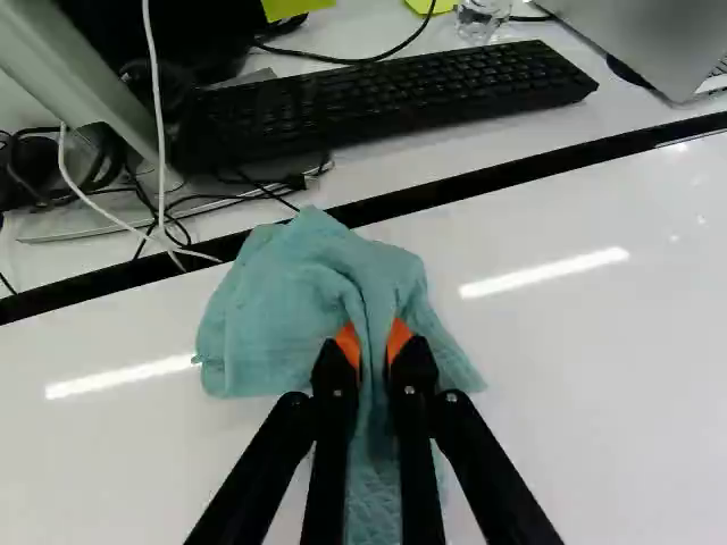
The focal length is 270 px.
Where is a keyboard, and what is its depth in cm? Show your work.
Location: (386, 97)
Edge pixels: (180, 134), (581, 71)
Size in pixels = sqrt((581 - 180)^2 + (134 - 71)^2) = 406 px
True size ≈ 42.9 cm
Depth = focal length * true size / size in pixels = 270 * 42.9 / 406 = 28.5 cm
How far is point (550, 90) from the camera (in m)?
0.276
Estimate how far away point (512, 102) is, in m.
0.279
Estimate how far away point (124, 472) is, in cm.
18.4
